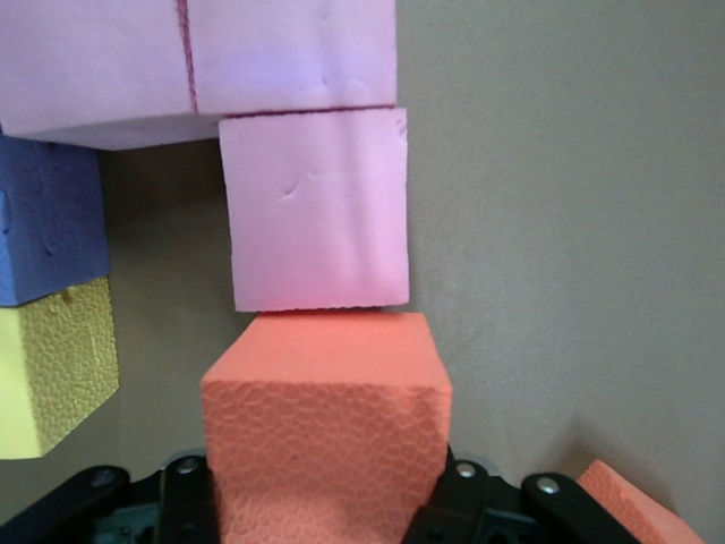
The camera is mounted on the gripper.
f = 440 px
will need to grip the pink foam cube seen at (315, 180), how wide is it
I need it in inches. A rough figure will do. Just the number. -> 2
Find the real distance, not the image one, between the pink foam cube seen at (315, 180) and the yellow cube seen at (59, 363). I need it in inches. A rough figure will do. Just the number. -> 5
Need depth of the yellow cube seen at (59, 363) from the camera. I need it in inches. A rough figure will do. Just the number. -> 7
